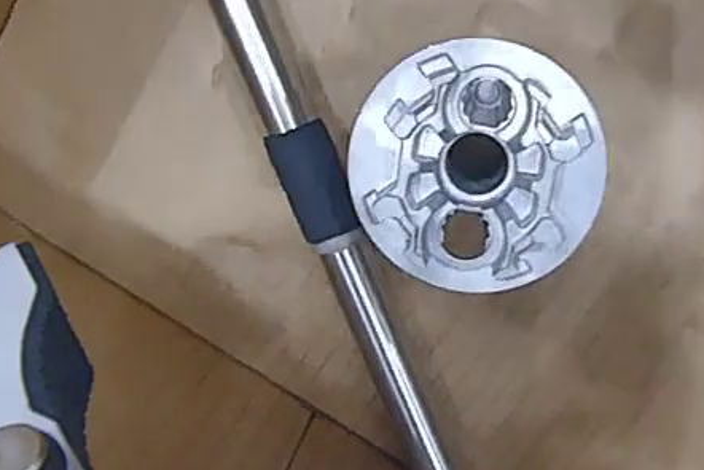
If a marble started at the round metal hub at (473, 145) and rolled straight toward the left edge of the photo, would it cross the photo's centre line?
yes
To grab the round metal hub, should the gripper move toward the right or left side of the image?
right
